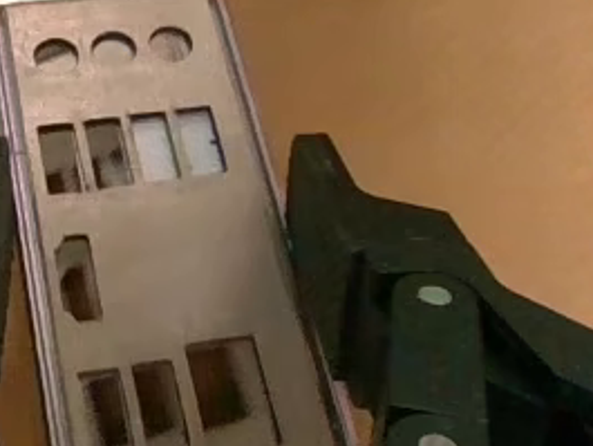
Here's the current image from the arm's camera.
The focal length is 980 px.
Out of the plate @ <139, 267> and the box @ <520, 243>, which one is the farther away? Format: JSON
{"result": "box"}
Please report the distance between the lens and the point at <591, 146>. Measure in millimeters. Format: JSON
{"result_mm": 220}
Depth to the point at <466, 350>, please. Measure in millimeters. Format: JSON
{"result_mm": 115}
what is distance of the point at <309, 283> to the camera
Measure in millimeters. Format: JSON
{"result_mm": 152}
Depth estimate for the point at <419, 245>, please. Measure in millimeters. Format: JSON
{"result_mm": 138}
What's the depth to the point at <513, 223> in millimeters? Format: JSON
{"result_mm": 215}
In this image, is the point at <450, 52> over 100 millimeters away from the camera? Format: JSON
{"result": true}
